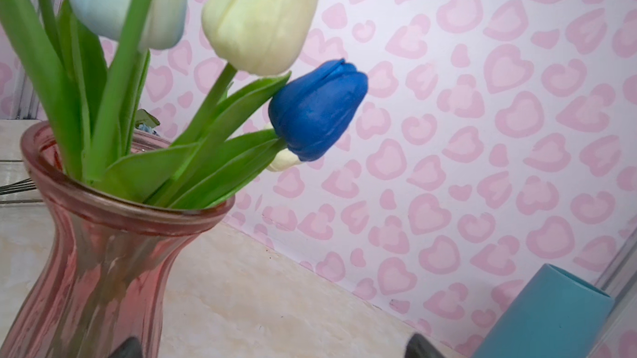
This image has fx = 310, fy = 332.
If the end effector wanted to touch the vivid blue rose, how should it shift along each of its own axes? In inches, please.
Right: 0.7 in; up: 2.1 in; forward: 2.5 in
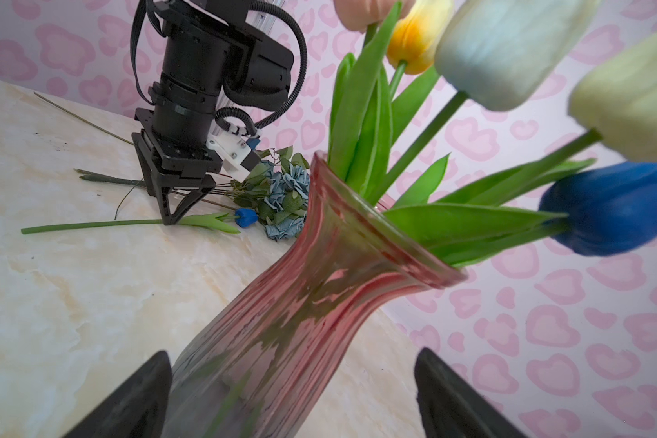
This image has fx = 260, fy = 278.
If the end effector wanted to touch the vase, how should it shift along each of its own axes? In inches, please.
Left: 0.7 in; down: 2.0 in; forward: 1.4 in
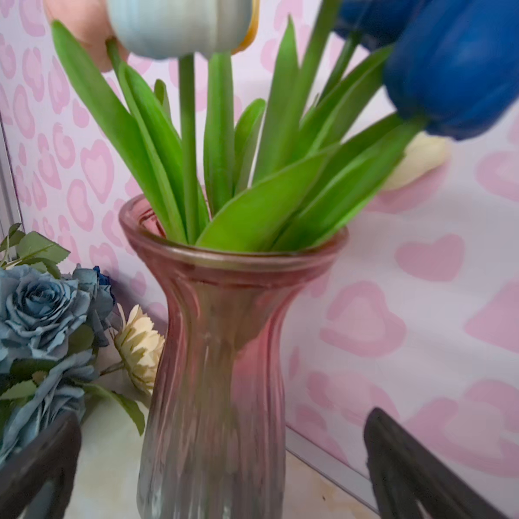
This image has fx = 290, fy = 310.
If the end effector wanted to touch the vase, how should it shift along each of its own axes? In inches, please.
Left: 0.1 in; down: 2.8 in; forward: 1.6 in
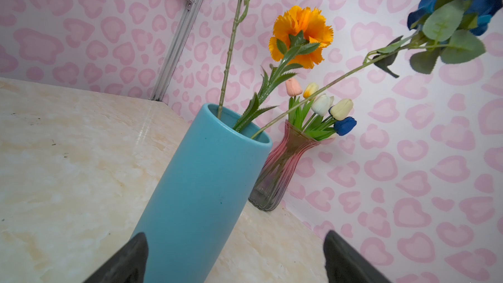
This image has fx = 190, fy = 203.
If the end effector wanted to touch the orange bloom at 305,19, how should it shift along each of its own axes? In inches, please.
Right: 3.6 in; up: 4.1 in; forward: 8.1 in
